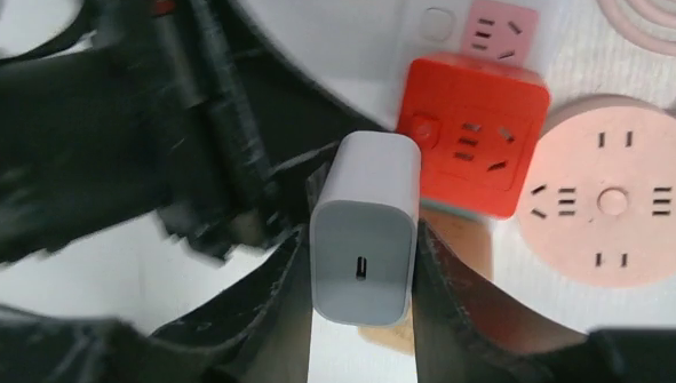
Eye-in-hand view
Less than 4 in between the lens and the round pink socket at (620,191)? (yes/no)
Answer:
No.
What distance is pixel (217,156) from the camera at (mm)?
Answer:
Approx. 152 mm.
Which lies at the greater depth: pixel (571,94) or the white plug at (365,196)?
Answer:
Pixel (571,94).
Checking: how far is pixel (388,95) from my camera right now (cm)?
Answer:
Approx. 29.7 cm.
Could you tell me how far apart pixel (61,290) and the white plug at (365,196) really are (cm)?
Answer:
Approx. 42.1 cm.
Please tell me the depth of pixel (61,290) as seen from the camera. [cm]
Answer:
Approx. 45.2 cm.
